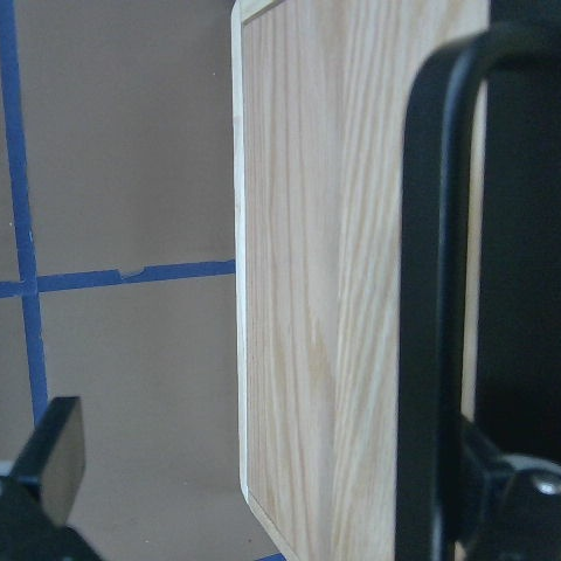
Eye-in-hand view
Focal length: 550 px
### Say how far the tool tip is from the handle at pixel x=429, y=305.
About 64 millimeters.

